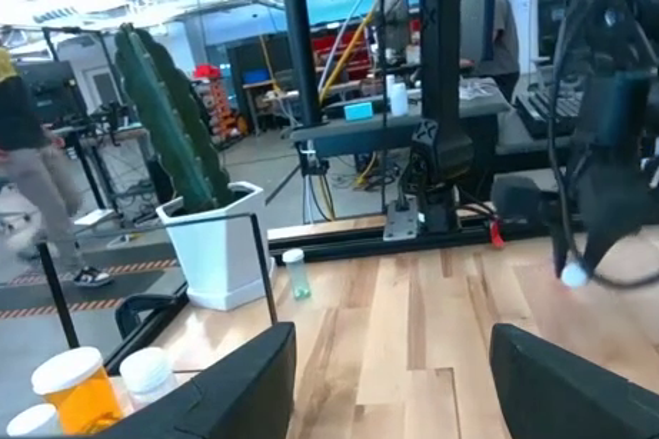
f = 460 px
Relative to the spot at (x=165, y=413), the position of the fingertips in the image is higher.
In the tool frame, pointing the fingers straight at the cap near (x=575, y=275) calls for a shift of 221mm right and 122mm down.
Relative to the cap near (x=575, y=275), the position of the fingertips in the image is lower.
